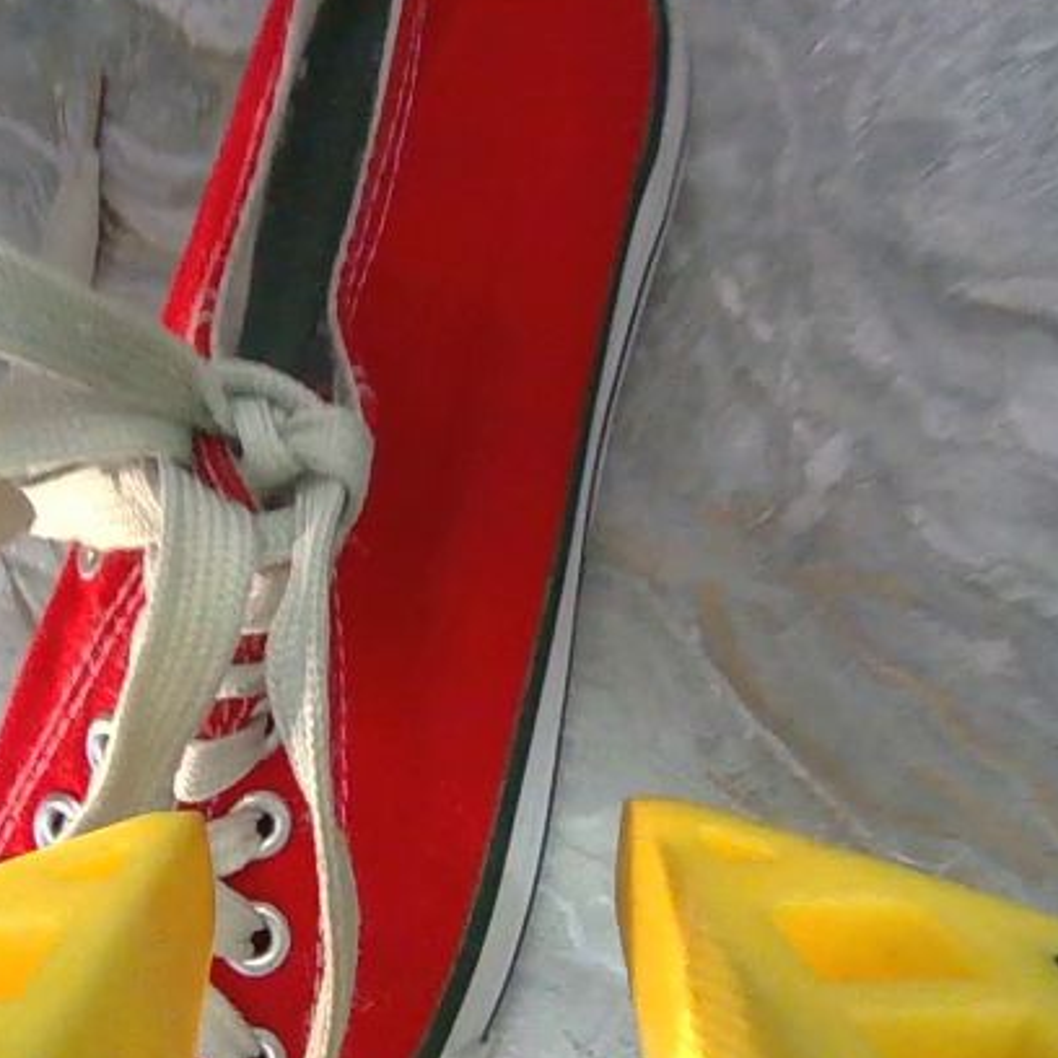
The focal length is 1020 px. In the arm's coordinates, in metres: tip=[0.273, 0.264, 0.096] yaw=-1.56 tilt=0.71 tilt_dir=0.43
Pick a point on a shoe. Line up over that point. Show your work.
Shoe: at (413, 281)
Spot straight below the gripper: (566, 772)
Gap right in the picture ≈ -0.009 m
Gap up in the picture ≈ 0.069 m
Picture right, in the arm's axes = (cos(yaw), sin(yaw)) = (cos(-1.56), sin(-1.56)) = (0.011, -1.000)
Picture up, in the arm's axes = (-sin(yaw), cos(yaw)) = (1.000, 0.011)
Move = gap right × picture right + gap up × picture up = -0.009 × (0.011, -1.000) + 0.069 × (1.000, 0.011) = (0.069, 0.010) m
Goal = tip + move = (0.273, 0.264) + (0.069, 0.010) = (0.342, 0.274) m
Distance to move = √(0.069² + 0.010²) = 0.070 m
Already lined up (within 0.02 m)? 0.070 ≥ 0.02, so no
